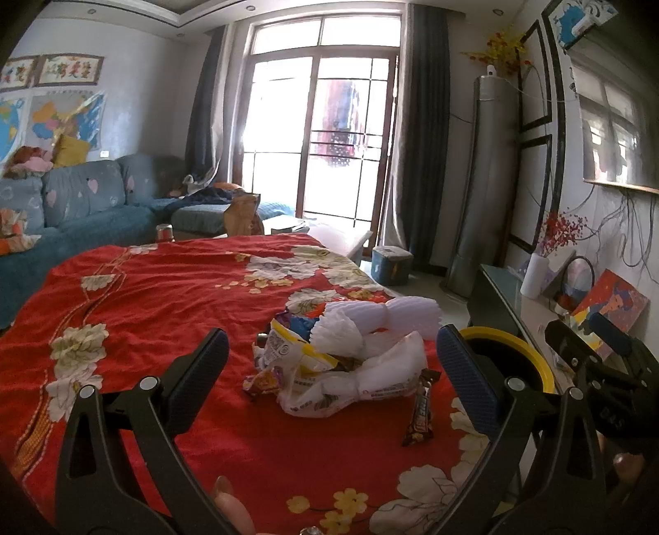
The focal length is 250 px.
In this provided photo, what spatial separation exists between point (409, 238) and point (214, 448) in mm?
2062

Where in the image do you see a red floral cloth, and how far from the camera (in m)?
(157, 296), 0.379 m

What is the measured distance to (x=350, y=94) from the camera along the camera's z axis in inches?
84.18

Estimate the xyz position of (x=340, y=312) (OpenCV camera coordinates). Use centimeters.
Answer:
(1.1, 4.9, 24.5)

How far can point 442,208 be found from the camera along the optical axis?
1979 millimetres

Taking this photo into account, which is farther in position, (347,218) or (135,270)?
(347,218)

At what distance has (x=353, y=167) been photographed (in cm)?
238.7

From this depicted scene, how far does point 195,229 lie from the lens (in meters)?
1.72

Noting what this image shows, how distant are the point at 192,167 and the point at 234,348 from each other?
2.62 m

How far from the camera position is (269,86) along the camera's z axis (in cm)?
226.3

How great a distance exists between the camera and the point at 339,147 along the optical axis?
7.767 ft

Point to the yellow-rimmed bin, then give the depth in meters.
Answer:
[515, 356], 0.451 meters

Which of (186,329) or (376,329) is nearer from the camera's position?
(376,329)

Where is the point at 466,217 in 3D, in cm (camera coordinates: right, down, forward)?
(104.8, -33.8, 171.3)

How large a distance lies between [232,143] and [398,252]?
6.859 ft

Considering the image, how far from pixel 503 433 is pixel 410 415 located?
0.23 metres

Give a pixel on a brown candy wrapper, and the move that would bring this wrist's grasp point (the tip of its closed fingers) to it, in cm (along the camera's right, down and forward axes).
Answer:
(421, 416), offset (8.7, 11.1, 6.6)

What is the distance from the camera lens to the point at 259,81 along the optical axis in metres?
2.26

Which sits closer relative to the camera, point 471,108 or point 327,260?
point 327,260

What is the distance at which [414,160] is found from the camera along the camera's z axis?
182.6 cm
